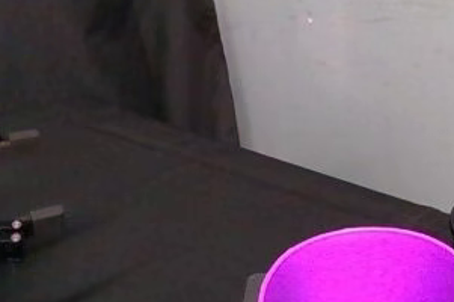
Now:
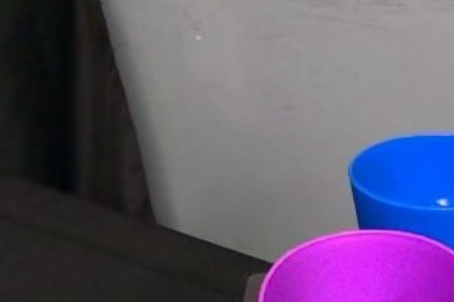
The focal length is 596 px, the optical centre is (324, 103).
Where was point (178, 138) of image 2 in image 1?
[282, 110]
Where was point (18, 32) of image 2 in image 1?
[160, 7]
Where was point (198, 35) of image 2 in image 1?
[310, 18]
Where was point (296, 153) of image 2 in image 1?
[391, 126]
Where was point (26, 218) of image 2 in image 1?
[178, 150]
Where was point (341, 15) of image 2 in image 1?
[443, 3]
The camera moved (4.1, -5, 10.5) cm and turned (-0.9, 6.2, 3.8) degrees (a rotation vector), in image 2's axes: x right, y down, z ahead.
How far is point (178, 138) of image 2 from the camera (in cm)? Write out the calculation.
Same point in image 1: (282, 110)
Lens distortion: small
Without the rotation = (282, 110) rotated by (0.9, -6.2, -3.8) degrees = (217, 106)
Shift in x = 217 - 178 = 39 px
Pixels from centre = 217 - 324 = -107 px
Depth = (focal length × move right - pixels from centre × move ahead) / shift = (596 × 4.1 - (-107) × 10.5) / 39 = (2443.6 - (-1123.5)) / 39 = 3567.1 / 39 = 91.5 cm
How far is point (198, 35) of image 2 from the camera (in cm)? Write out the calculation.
Same point in image 1: (310, 18)
Lens distortion: small
Without the rotation = (310, 18) rotated by (0.9, -6.2, -3.8) degrees = (239, 11)
Shift in x = 239 - 198 = 41 px
Pixels from centre = 239 - 324 = -85 px
Depth = (focal length × move right - pixels from centre × move ahead) / shift = (596 × 4.1 - (-85) × 10.5) / 41 = (2443.6 - (-892.5)) / 41 = 3336.1 / 41 = 81.4 cm
